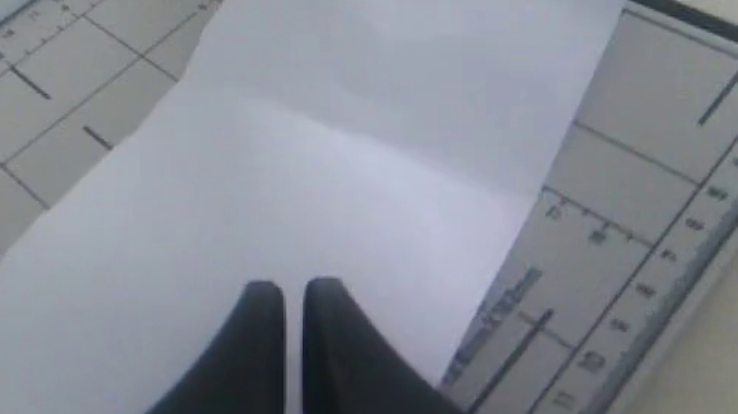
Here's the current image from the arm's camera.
Compute the distance between the fingertips and the paper @ (366, 118). Round it. Say it as you would aloud. Answer: three inches
